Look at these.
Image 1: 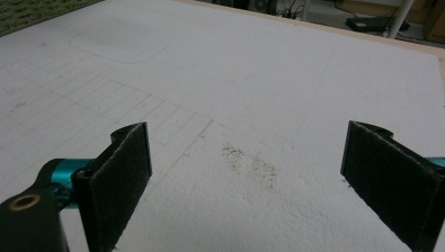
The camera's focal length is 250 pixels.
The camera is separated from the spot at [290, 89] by 27 cm.
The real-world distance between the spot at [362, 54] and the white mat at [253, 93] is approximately 18 cm.
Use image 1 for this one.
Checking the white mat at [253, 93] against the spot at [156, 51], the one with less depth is the white mat at [253, 93].
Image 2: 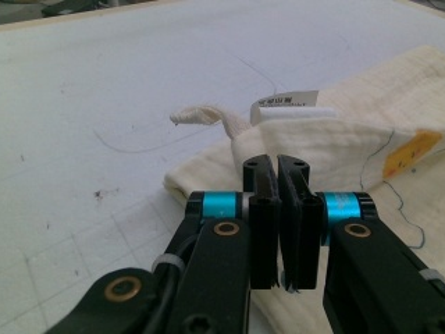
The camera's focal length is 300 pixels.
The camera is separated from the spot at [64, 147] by 19 cm.
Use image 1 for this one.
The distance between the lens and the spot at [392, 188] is 7 cm.
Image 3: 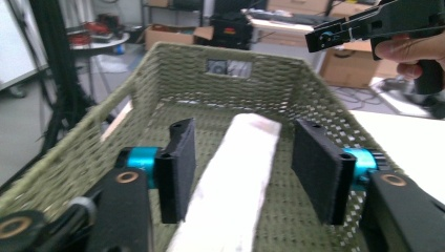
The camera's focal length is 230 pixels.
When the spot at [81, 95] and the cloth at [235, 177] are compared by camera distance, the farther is the spot at [81, 95].
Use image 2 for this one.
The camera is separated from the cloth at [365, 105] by 23 cm.
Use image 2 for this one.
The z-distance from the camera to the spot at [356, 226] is 7 cm.
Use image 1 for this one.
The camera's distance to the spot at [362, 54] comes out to 33 cm.
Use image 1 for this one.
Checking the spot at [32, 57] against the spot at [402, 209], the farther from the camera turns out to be the spot at [32, 57].
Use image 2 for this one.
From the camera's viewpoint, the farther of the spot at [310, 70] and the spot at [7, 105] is the spot at [310, 70].
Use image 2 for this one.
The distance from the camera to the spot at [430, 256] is 15 cm.
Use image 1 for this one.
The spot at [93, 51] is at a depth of 33 cm.
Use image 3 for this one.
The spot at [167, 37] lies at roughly 237 cm from the camera.
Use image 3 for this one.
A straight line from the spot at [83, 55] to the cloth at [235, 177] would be 263 cm long.
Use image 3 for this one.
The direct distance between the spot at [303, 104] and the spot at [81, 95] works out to 117 cm.
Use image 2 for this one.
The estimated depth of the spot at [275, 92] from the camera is 25 cm.
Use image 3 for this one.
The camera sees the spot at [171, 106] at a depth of 44 cm.
